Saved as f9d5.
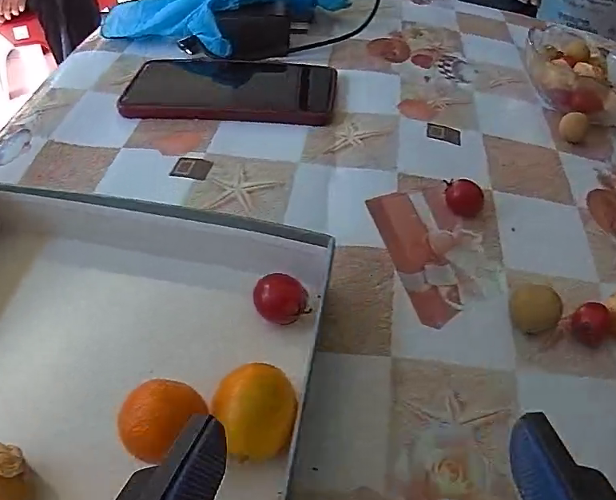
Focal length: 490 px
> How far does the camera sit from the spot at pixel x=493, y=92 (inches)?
15.2 inches from the camera.
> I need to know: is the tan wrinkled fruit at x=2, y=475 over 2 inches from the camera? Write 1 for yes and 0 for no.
1
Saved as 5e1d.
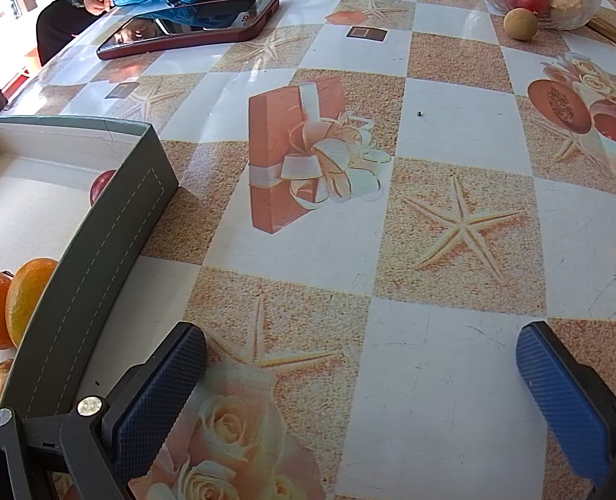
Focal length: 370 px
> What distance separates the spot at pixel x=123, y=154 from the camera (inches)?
I'd estimate 6.0 inches.
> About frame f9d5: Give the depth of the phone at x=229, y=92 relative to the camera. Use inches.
13.7 inches or so.
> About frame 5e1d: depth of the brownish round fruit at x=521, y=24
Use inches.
Depth: 7.5 inches.
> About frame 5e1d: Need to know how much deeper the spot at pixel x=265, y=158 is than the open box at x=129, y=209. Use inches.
It's 1.1 inches farther away.
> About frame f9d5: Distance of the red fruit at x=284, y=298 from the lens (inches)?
The camera is 8.6 inches from the red fruit at x=284, y=298.
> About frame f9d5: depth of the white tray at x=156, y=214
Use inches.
Close to 9.2 inches.
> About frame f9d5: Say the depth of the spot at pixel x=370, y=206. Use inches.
The spot at pixel x=370, y=206 sits about 11.1 inches away.
